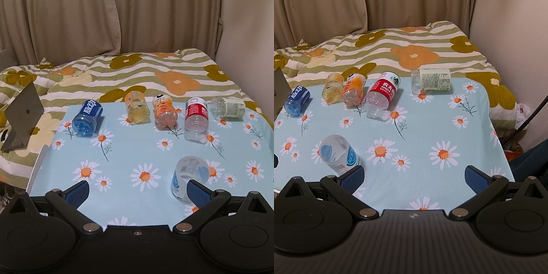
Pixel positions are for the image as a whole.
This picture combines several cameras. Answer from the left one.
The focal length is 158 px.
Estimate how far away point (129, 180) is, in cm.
32.9
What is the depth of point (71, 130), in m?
0.427
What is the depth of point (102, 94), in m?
0.871
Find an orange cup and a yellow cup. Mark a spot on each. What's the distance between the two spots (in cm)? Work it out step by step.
Orange cup: pixel (164, 111), depth: about 38.1 cm
Yellow cup: pixel (137, 107), depth: about 39.4 cm
Difference across the image: about 6.9 cm
Depth difference = 39.4 - 38.1 = 1.3 cm
Distance = sqrt(difference across the image^2 + depth difference^2) = sqrt(6.9^2 + 1.3^2) = 7.0 cm
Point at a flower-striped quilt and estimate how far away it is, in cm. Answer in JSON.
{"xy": [141, 69], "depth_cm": 94.6}
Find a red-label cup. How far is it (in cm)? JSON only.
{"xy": [196, 120], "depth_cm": 36.4}
